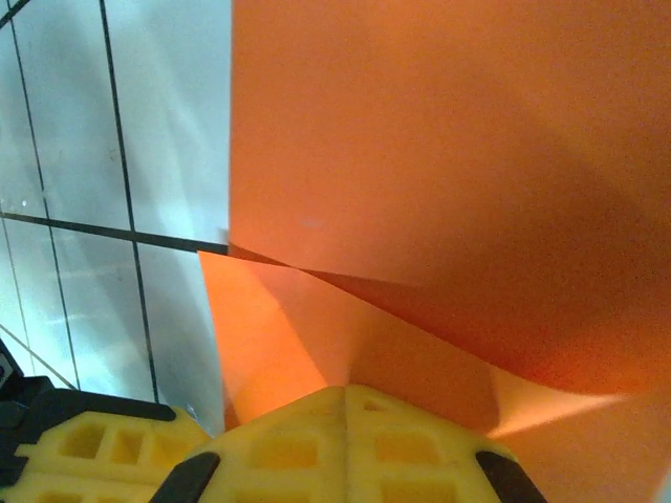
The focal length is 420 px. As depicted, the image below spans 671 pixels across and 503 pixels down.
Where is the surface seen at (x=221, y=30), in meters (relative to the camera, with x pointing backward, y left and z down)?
(-0.101, 0.028, -0.055)

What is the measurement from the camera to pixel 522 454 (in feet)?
0.233

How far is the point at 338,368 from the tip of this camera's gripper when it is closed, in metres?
0.009

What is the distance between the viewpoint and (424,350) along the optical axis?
0.263 ft

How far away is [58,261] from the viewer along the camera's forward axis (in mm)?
219

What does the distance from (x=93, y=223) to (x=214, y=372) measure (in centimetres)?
9.3

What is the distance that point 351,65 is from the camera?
0.259 ft

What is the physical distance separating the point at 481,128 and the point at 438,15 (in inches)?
0.78

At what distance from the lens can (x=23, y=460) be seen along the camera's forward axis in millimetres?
105

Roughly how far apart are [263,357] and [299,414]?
0.041m

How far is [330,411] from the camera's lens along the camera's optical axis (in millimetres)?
77

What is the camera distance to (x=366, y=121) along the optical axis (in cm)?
7.9

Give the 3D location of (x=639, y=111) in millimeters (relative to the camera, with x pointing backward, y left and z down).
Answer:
(-53, -39, -19)

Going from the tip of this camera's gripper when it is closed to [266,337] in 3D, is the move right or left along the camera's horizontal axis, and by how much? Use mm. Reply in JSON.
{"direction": "left", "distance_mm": 20}

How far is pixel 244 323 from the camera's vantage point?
0.384ft

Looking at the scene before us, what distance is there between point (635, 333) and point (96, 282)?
0.655 feet

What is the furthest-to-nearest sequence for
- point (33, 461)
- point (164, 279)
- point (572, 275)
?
1. point (164, 279)
2. point (33, 461)
3. point (572, 275)

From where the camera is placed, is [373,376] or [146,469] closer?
[373,376]

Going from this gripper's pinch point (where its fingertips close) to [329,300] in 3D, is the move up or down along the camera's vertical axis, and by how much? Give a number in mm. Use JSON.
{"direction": "up", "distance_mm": 24}

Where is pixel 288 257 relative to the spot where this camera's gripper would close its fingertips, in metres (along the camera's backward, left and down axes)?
(-0.007, 0.013, -0.034)

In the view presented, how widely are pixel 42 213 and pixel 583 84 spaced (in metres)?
0.255

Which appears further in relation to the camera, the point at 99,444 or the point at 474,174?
the point at 99,444

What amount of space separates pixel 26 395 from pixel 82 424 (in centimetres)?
5.2

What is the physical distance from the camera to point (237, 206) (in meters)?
0.110

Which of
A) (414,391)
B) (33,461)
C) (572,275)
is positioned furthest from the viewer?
(33,461)

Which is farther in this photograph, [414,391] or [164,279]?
[164,279]

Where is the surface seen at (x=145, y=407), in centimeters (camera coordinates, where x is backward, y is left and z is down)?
(-12.9, 6.0, 4.8)
